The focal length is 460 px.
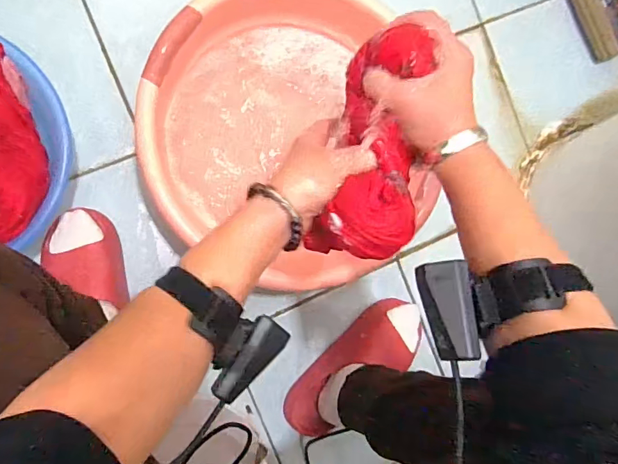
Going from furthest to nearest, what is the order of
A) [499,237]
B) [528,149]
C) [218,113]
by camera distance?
1. [528,149]
2. [218,113]
3. [499,237]

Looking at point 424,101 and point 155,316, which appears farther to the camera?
point 424,101

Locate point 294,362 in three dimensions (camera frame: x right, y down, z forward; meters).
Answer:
(-0.024, 0.195, 0.686)

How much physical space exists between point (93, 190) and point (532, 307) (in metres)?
0.544

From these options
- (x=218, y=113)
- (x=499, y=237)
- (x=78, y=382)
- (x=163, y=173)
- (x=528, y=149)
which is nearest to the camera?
(x=78, y=382)

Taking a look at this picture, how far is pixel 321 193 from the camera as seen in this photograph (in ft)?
1.190

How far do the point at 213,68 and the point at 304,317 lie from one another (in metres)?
0.379

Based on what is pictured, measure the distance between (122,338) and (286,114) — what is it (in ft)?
1.424

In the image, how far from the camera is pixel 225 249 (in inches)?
12.88

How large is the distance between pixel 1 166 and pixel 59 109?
9.8 centimetres

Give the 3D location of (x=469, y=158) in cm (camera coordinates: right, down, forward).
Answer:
(11.8, -5.5, 36.1)

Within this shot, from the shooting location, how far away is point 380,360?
0.643m

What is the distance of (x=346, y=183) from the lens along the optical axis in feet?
1.194

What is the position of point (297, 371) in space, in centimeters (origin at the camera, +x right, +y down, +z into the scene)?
(-1.9, 20.8, 68.6)

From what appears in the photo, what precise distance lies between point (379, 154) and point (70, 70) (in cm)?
48.2

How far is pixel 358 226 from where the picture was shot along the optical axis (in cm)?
35.3

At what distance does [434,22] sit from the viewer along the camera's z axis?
0.383 meters

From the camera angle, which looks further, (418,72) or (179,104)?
(179,104)

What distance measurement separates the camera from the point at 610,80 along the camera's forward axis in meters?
0.876

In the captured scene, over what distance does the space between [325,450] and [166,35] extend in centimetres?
63.7

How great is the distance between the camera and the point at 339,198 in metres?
0.358

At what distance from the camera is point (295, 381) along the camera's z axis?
68.5 cm

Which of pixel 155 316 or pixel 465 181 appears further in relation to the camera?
pixel 465 181
